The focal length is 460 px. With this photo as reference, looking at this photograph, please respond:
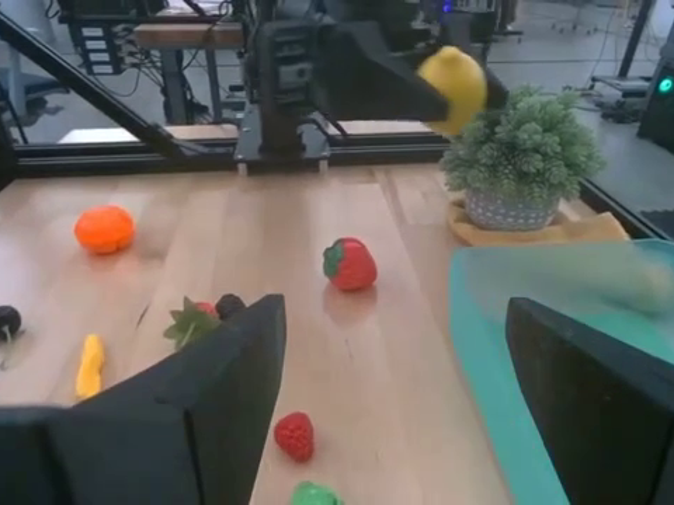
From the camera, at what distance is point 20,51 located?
52.0 centimetres

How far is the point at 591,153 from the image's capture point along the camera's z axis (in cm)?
40.0

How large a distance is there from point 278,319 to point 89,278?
386mm

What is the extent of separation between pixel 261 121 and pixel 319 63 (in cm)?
35.1

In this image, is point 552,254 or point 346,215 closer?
point 552,254

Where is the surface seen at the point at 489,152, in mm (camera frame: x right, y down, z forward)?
(138, -91, 405)

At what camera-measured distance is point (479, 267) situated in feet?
1.12

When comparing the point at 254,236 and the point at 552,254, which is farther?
the point at 254,236

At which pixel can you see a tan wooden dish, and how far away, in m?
(478, 233), 0.452 m

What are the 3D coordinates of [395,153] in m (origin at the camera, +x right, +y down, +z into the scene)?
(0.083, -0.140, 0.639)

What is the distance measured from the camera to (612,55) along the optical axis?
14.095 feet

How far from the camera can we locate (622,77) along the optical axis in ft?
13.06

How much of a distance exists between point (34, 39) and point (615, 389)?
2.122 ft

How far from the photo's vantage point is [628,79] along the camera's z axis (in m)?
3.92

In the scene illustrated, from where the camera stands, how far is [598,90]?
391.5cm

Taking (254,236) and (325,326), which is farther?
(254,236)

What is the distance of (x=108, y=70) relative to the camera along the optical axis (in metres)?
1.84

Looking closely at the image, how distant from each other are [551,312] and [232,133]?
676mm
